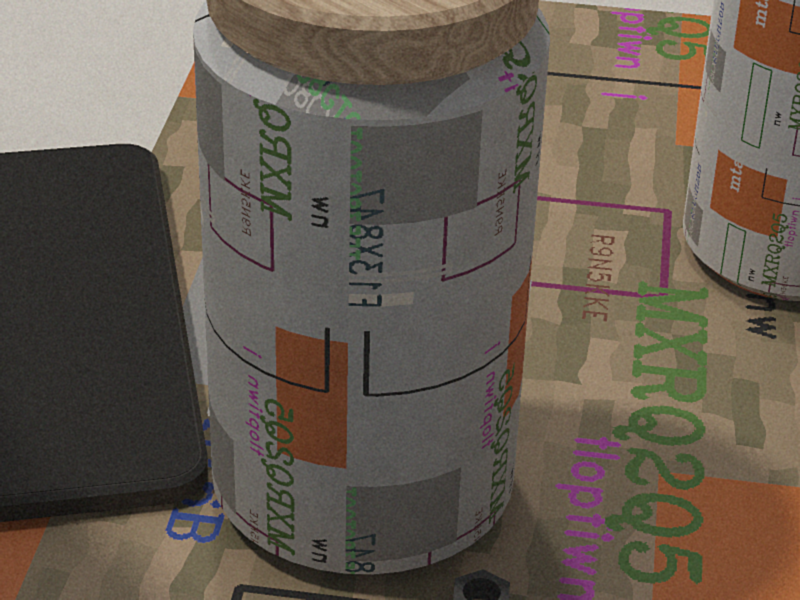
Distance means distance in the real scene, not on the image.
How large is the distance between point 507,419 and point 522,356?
0.049ft

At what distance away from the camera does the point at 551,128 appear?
62.0cm

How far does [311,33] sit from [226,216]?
0.054 metres

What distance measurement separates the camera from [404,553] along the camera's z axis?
1.450ft

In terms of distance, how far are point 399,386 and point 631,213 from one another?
0.189 meters

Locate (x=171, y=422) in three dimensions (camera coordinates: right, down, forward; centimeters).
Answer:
(-5.8, 3.1, 48.3)

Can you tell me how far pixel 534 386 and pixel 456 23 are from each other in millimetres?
166

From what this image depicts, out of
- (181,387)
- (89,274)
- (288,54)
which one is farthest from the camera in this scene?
(89,274)

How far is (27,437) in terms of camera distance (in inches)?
18.77

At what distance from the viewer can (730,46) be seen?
20.10 inches

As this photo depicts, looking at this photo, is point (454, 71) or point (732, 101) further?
point (732, 101)

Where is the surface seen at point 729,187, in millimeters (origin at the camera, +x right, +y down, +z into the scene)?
(92, -31, 529)

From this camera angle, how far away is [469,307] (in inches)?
16.03

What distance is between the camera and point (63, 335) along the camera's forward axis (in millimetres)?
511

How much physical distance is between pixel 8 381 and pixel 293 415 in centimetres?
10.8

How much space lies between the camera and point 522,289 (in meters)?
0.425

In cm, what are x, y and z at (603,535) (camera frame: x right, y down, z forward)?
(5.0, 5.8, 46.6)

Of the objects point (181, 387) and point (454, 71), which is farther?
point (181, 387)

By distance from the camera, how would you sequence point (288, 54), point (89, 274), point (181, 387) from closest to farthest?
1. point (288, 54)
2. point (181, 387)
3. point (89, 274)

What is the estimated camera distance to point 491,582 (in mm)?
443

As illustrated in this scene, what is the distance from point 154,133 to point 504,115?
0.818 feet

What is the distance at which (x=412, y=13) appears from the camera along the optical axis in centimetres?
36.5

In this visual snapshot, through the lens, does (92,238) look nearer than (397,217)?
No
